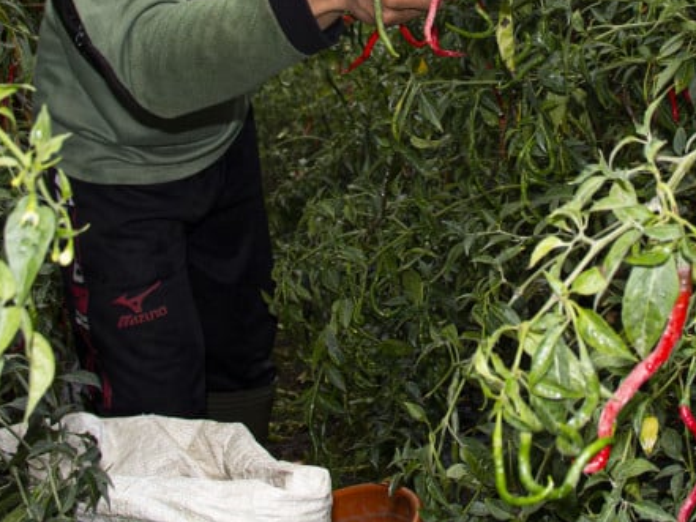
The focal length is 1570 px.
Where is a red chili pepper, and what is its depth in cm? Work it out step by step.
Location: (644, 368)
Edge pixels: (586, 473), (692, 268)
Span in the image = √((692 − 586)² + (473 − 268)²) = 231 px
Actual span ≈ 15.0 cm
Depth = focal length × actual span / span in the image = 1570 × 15.0 / 231 = 101.9 cm
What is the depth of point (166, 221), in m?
2.038
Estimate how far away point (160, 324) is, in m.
2.016
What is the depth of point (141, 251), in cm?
200.2
